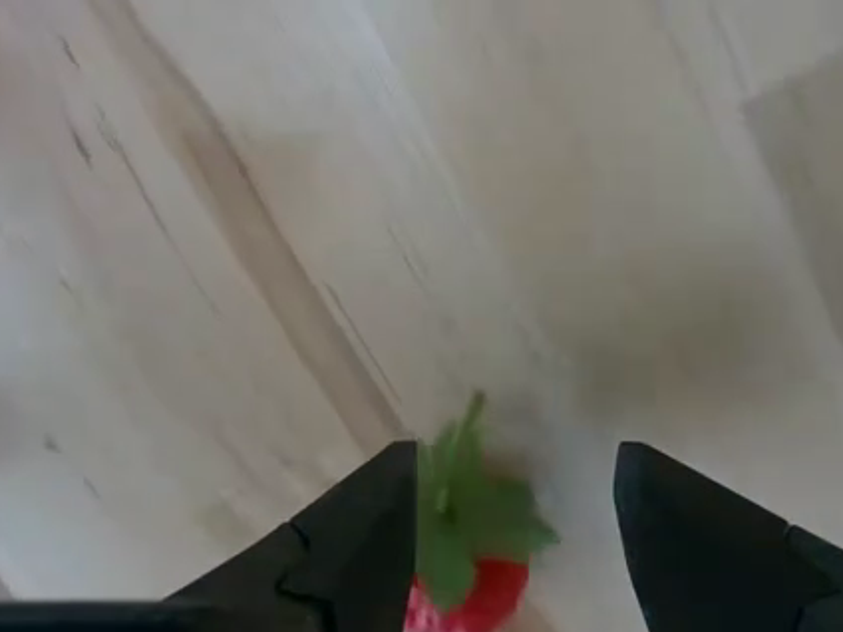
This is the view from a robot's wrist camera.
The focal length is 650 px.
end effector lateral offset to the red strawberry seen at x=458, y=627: 12 mm to the left
